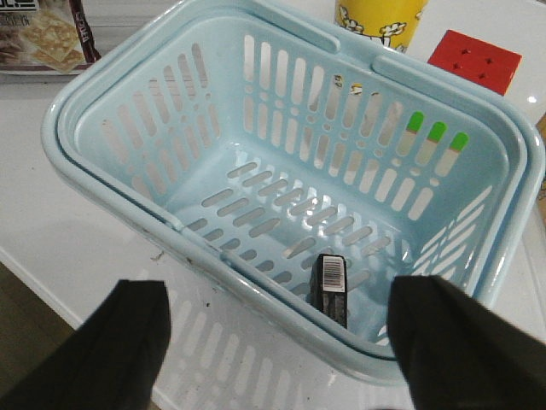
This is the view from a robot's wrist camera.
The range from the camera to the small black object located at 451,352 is 8.2 centimeters.
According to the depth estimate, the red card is 46.5 centimeters from the camera.
